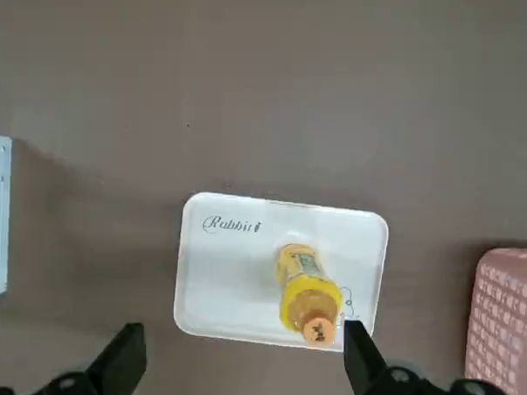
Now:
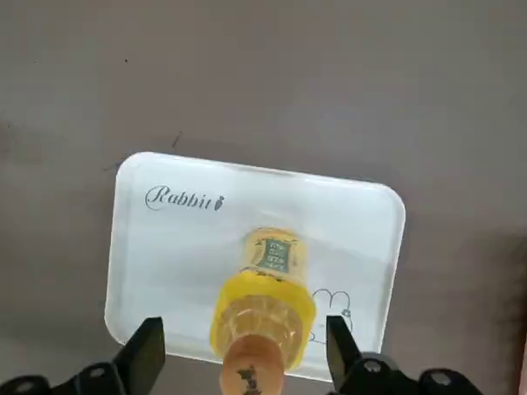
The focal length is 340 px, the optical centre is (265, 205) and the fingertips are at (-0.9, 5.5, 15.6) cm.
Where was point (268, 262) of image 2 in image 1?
[307, 269]
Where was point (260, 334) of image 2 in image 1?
[319, 309]
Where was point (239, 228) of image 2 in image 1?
[273, 244]
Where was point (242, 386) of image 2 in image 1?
[315, 335]
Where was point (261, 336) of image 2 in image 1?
[320, 309]
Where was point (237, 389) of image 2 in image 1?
[312, 337]
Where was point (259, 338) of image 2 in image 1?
[319, 311]
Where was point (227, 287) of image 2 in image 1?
[291, 285]
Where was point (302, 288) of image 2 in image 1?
[334, 284]
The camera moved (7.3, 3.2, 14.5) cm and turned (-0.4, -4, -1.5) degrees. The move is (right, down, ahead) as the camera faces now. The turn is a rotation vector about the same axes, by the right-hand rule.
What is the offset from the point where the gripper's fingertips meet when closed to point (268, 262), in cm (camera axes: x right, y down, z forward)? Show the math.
Match in image 1: (307, 269)
Lens distortion: small
With the camera's turn undone = (307, 269) rotated by (0.4, 4, 1.5) degrees = (330, 269)
Shift in x = 330 − 268 = 62 px
Pixels from centre = 330 − 265 = 65 px
Depth = (focal length × move right − pixels from centre × move ahead) / shift = (340 × 7.3 − 65 × 14.5) / 62 = (2482 − 942.5) / 62 = 1539.5 / 62 = 24.8 cm
Right of the camera = (x − centre x) × depth / focal length = (268 − 265) × 24.8 / 340 = 0.2 cm
Down from the camera = (y − centre y) × depth / focal length = (262 − 205) × 24.8 / 340 = 4.2 cm
From the fingertips = (right, down, depth) − fingertips = (0.2, 4.2, 24.8) − (-0.9, 5.5, 15.6) = (1.1, -1.3, 9.2) cm
Between the fingers? no
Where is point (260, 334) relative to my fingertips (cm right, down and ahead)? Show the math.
Match in image 1: (319, 309)
Lens distortion: small
With the camera's turn undone = (319, 309) rotated by (0.4, 4, 1.5) degrees = (341, 309)
Shift in x = 341 − 260 = 81 px
Pixels from centre = 341 − 265 = 76 px
Depth = (focal length × move right − pixels from centre × move ahead) / shift = (340 × 7.3 − 76 × 14.5) / 81 = (2482 − 1102) / 81 = 1380 / 81 = 17.0 cm
Right of the camera = (x − centre x) × depth / focal length = (260 − 265) × 17.0 / 340 = -0.2 cm
Down from the camera = (y − centre y) × depth / focal length = (334 − 205) × 17.0 / 340 = 6.5 cm
From the fingertips = (right, down, depth) − fingertips = (-0.2, 6.5, 17.0) − (-0.9, 5.5, 15.6) = (0.7, 1.0, 1.4) cm
Between the fingers? maybe
